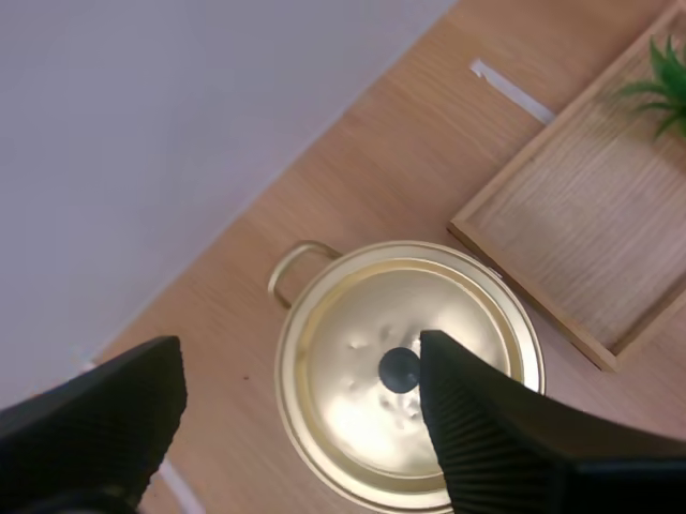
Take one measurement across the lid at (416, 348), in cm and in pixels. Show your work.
Actual size ~ 17.0 cm
Edges: (319, 474), (481, 265)
Size in pixels = sqrt((481 - 319)**2 + (474 - 265)**2) = 264 px
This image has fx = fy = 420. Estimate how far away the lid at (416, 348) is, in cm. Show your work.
Distance = focal length * actual size / size in pixels = 420 * 17.0 / 264 = 27.0 cm
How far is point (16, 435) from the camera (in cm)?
6.3
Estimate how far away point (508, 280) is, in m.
0.324
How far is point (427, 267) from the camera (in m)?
0.281
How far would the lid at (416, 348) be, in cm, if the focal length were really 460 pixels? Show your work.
Distance = focal length * actual size / size in pixels = 460 * 17.0 / 264 = 29.6 cm
